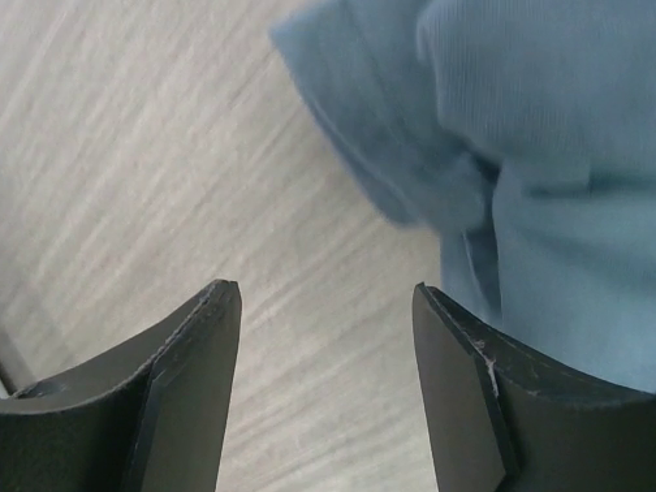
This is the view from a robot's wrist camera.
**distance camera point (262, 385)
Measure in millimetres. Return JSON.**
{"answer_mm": 234}

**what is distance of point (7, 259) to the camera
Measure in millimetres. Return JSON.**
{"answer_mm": 305}

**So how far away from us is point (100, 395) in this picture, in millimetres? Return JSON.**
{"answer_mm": 68}

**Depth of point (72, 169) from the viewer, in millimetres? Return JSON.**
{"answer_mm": 260}

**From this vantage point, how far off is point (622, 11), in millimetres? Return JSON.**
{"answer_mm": 128}

